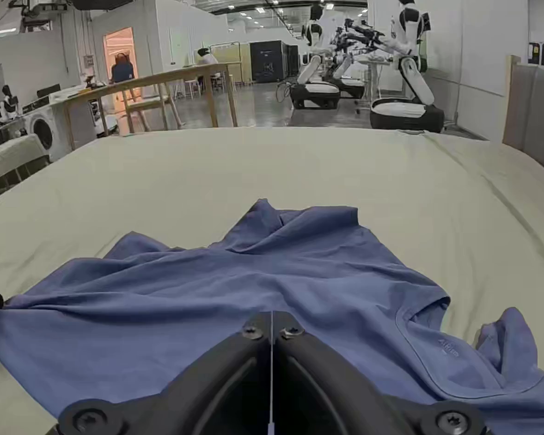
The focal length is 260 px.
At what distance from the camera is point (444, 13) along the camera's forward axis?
6.845 feet

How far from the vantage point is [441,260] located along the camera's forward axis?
32.1cm

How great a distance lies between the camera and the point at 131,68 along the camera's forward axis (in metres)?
2.113

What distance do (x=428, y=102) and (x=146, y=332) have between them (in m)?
2.615

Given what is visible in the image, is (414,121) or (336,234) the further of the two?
(414,121)

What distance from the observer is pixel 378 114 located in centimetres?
212.9

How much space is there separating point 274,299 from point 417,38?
2.381 meters

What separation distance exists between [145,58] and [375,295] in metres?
7.687

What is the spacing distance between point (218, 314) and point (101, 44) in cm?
860.8

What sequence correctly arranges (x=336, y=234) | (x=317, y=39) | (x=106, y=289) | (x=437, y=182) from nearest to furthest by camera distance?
1. (x=106, y=289)
2. (x=336, y=234)
3. (x=437, y=182)
4. (x=317, y=39)

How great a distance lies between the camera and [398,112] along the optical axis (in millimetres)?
2004

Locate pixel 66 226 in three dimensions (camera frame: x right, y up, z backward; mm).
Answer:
(-439, -25, -451)

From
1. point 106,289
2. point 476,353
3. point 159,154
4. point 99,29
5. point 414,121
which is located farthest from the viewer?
point 99,29

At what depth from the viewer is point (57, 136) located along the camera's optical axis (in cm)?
194.0

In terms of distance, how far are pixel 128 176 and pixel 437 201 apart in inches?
30.08

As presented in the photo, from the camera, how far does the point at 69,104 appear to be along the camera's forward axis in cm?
177.5

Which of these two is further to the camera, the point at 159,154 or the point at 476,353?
the point at 159,154

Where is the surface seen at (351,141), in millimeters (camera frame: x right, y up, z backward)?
(260, 247, -807)

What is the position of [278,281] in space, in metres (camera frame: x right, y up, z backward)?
(0.008, -0.073, -0.293)

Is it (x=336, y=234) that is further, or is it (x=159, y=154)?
(x=159, y=154)

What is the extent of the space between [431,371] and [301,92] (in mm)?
3658

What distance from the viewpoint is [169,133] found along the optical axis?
3.459ft

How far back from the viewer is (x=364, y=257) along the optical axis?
0.325 metres
